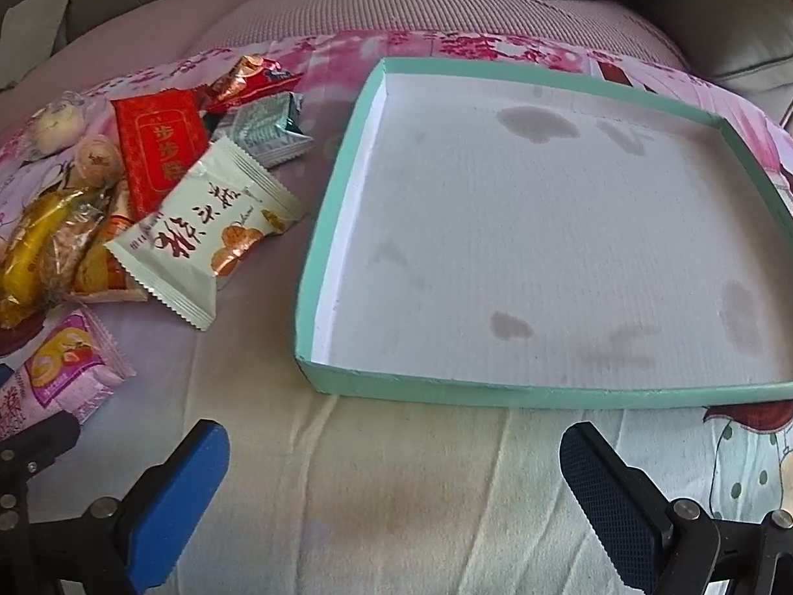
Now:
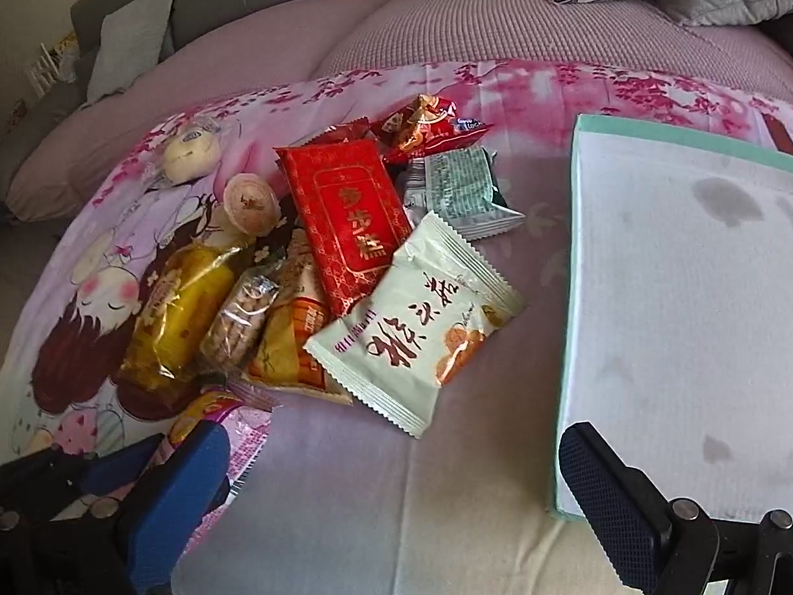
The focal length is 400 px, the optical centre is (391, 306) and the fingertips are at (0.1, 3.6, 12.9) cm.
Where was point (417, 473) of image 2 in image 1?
[201, 362]
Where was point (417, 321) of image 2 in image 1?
[198, 220]
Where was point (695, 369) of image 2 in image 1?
[485, 256]
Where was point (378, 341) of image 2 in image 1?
[164, 237]
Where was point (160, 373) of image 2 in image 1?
[9, 305]
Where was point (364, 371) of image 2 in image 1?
[154, 266]
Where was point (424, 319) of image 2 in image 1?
[205, 218]
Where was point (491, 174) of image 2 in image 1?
[290, 110]
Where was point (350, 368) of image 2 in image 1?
[143, 265]
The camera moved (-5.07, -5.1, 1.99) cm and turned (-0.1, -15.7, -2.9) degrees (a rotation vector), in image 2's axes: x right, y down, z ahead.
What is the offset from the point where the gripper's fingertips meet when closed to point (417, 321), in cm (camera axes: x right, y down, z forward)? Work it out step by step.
Same point in image 1: (198, 220)
Lens distortion: too large to triangulate
Depth ≈ 16.9 cm
Right of the camera = (x − centre x) × depth / focal length = (417 − 391) × 16.9 / 400 = 1.1 cm
Down from the camera = (y − centre y) × depth / focal length = (321 − 306) × 16.9 / 400 = 0.6 cm
Offset = (right, down, depth) − fingertips = (1.1, 0.6, 16.9) − (0.1, 3.6, 12.9) = (1.0, -3.0, 4.0) cm
Between the fingers? no
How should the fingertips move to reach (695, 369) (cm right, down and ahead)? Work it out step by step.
Same point in image 1: (485, 256)
Lens distortion: too large to triangulate
Depth ≈ 14.4 cm
Right of the camera ≈ 14.1 cm
Down from the camera ≈ 2.9 cm
Offset = (right, down, depth) − fingertips = (14.1, 2.9, 14.4) − (0.1, 3.6, 12.9) = (14.0, -0.7, 1.5) cm
Between the fingers? no
